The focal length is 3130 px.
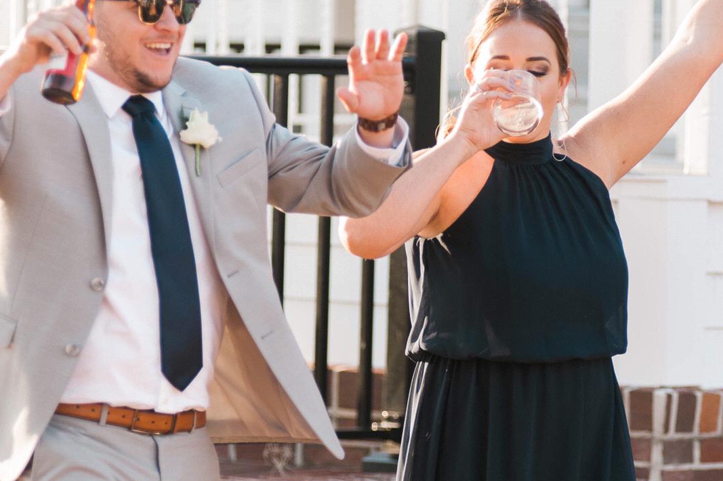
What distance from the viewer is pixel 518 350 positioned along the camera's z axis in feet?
20.4

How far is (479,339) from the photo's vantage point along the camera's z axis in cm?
627

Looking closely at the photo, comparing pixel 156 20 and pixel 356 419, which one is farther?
pixel 356 419

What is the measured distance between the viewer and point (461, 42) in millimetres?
11597

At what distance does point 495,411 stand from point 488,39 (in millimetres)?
770

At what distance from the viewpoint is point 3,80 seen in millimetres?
5270

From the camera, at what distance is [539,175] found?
6517mm

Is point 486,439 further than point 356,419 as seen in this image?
No

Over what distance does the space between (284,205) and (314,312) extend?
3.06 metres

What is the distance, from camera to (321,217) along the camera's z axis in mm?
8724

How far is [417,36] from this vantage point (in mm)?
8514

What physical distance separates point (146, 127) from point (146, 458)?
0.63 metres

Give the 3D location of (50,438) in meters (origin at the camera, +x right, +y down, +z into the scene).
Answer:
(-0.58, 0.37, 5.83)

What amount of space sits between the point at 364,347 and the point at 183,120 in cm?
287

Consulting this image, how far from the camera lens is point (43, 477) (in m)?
5.83

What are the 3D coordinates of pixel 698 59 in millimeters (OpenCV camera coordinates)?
(749, -403, 6932)

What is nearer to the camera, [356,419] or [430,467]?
[430,467]

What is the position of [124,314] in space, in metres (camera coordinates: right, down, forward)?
(-0.44, 0.14, 5.85)

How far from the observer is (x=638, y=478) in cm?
876

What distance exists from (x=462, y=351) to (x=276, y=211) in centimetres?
261

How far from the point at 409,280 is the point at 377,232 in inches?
21.5
